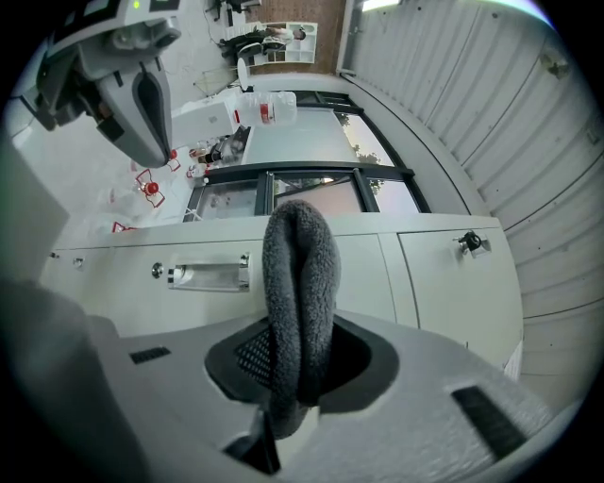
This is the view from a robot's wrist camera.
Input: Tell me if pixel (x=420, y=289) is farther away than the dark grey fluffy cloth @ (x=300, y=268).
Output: Yep
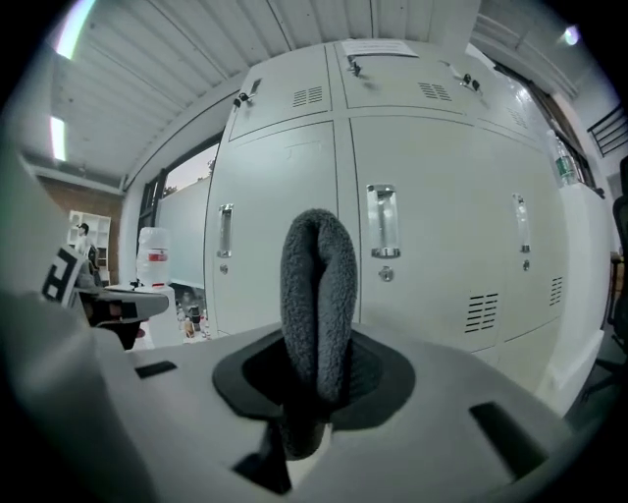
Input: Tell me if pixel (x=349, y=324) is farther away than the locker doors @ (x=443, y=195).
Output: Nope
